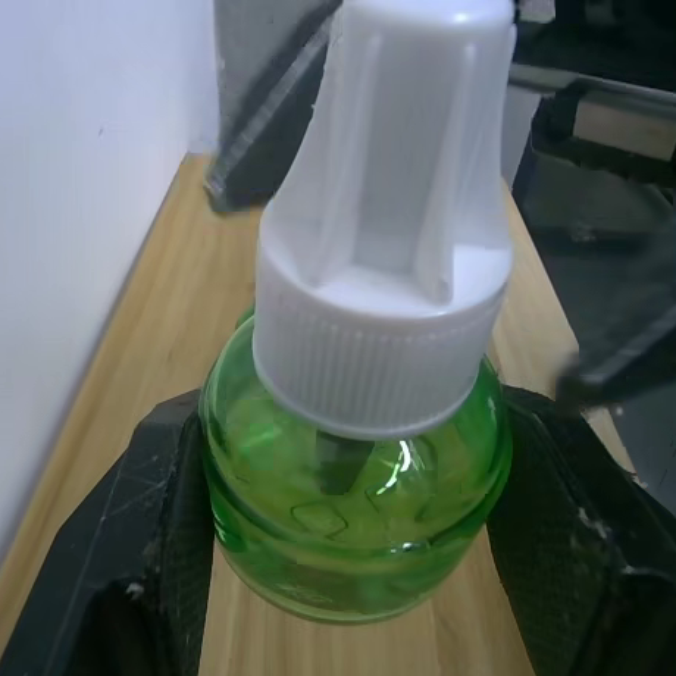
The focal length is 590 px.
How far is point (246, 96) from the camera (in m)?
0.080
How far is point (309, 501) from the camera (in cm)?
6.7
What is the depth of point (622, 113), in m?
0.105
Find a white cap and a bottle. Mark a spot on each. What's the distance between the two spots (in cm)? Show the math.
White cap: pixel (387, 250), depth ≈ 5.6 cm
Bottle: pixel (357, 454), depth ≈ 6.4 cm
Gap in the image plane ≈ 2.1 cm
Depth gap = 6.4 - 5.6 = 0.8 cm
Straight-line distance = √(gap in the image plane² + depth gap²) = √(2.1² + 0.8²) = 2.2 cm
